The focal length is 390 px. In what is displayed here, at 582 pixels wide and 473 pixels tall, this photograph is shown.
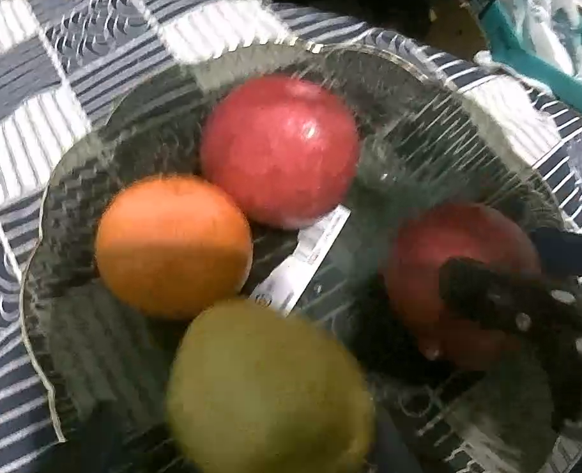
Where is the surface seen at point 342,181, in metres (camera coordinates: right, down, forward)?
(0.022, -0.024, 0.168)

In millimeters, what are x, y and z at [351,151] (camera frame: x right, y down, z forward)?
(27, -38, 170)

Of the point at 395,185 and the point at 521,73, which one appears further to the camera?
the point at 521,73

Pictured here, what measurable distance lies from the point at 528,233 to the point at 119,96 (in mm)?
245

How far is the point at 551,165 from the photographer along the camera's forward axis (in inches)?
9.26

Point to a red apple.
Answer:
(280, 150)

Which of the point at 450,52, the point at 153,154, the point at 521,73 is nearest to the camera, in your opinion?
the point at 153,154

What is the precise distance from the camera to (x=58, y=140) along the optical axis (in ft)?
0.665

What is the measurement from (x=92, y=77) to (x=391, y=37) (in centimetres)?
20.9

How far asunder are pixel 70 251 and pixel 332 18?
23.9cm

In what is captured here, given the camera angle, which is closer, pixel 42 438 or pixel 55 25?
pixel 42 438

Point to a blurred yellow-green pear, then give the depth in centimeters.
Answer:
(270, 399), 8.1 centimeters

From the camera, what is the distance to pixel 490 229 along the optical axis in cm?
13.3

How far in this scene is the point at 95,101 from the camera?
21.6 cm

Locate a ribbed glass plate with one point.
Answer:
(455, 126)

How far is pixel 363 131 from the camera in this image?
231 millimetres

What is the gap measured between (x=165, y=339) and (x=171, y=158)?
100mm

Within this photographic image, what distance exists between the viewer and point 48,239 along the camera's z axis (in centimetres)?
15.0

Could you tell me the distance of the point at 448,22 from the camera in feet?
1.672

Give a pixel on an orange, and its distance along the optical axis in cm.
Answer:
(174,247), 13.2 cm

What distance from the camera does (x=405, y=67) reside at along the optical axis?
199mm
